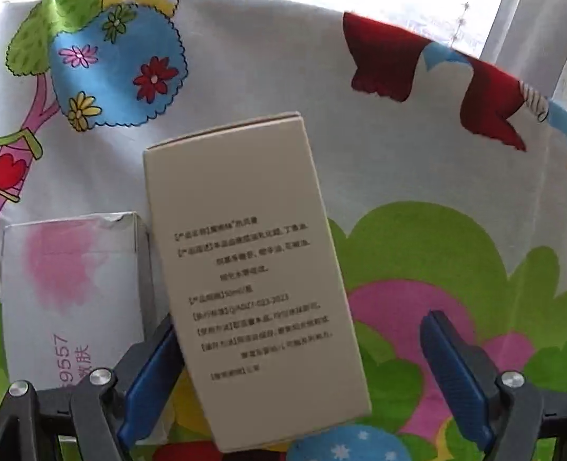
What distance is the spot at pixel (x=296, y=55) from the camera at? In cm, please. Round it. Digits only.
14
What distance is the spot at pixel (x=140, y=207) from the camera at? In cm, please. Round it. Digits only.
14
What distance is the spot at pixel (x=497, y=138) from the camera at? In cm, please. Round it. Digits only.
13
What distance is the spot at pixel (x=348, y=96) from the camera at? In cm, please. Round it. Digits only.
13
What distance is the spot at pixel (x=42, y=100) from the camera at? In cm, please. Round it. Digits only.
14
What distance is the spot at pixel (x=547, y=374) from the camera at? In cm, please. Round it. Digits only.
12
